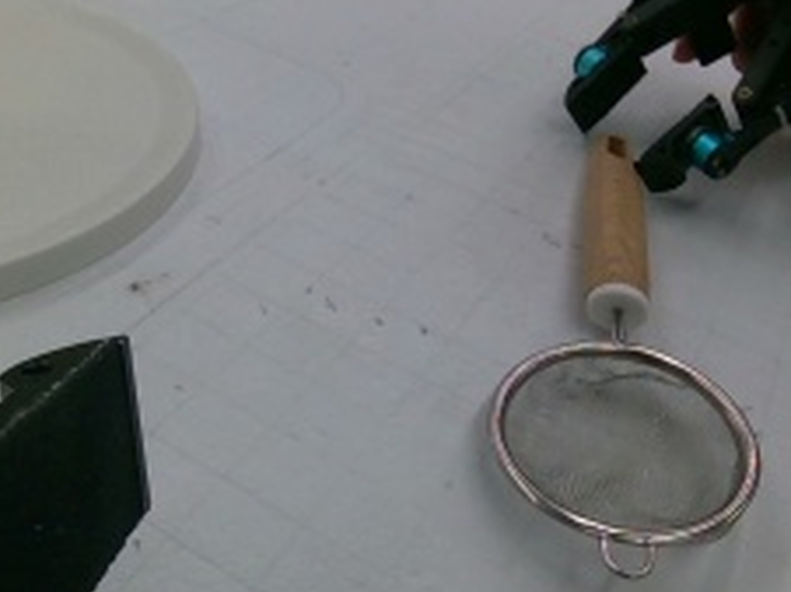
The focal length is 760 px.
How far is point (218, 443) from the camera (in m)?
0.191
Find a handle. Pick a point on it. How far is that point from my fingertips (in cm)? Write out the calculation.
Where the fingertips would meet: at (500, 372), depth ≈ 11.2 cm
Handle: at (617, 225), depth ≈ 26.4 cm
Ahead = object depth - fingertip depth = 26.4 - 11.2 = 15.2 cm
Right of the fingertips ≈ 5.6 cm
Down from the fingertips ≈ -4.2 cm
Straight-line distance = √(ahead² + right² + down²) = √(15.2² + 5.6² + (-4.2)²) = 16.7 cm
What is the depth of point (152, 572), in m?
0.163
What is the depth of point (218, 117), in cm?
31.4
